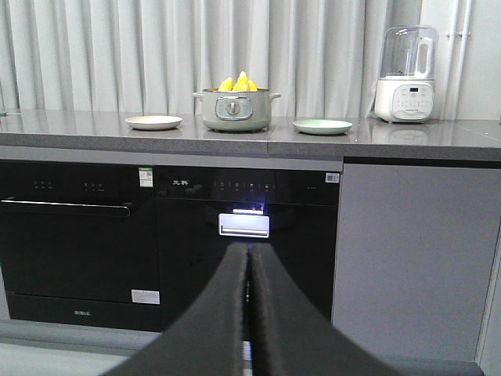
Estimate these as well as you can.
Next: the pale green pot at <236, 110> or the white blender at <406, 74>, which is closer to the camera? the pale green pot
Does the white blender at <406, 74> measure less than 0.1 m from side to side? no
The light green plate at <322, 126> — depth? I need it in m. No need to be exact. approximately 1.36 m
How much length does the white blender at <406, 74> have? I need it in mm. approximately 366 mm
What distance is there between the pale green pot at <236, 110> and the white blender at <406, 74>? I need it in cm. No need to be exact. approximately 73 cm
